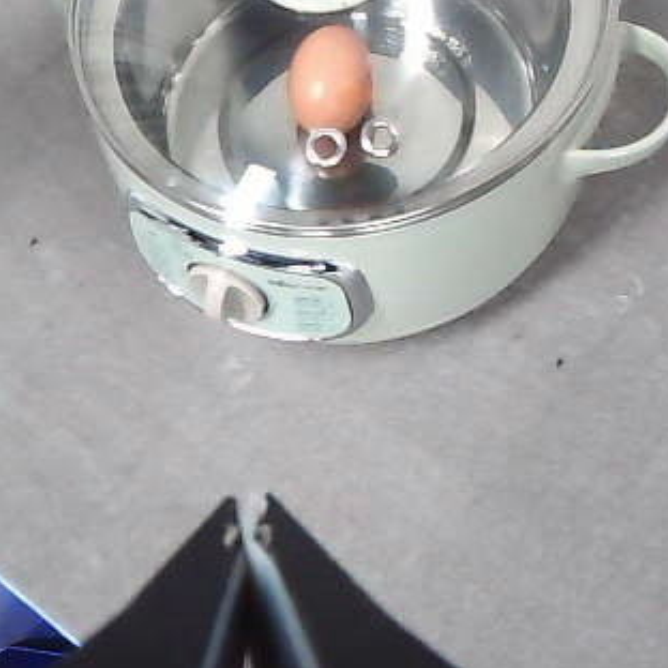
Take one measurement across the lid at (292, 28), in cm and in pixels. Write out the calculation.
Physical span ≈ 23.9 cm
Edge pixels: (71, 28), (609, 28)
Apparent span = 609 - 71 = 538 px
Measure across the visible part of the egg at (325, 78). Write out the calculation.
Physical span ≈ 3.8 cm
Edge pixels: (287, 78), (371, 78)
Apparent span = 371 - 287 = 84 px
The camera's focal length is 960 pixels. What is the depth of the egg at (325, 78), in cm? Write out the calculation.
Depth = focal length · physical span / apparent span = 960 · 3.8 / 84 = 43.4 cm
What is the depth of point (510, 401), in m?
0.487
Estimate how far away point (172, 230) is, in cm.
42.1
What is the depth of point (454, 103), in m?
0.517
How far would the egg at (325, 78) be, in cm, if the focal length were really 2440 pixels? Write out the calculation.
Depth = focal length · physical span / apparent span = 2440 · 3.8 / 84 = 110.4 cm
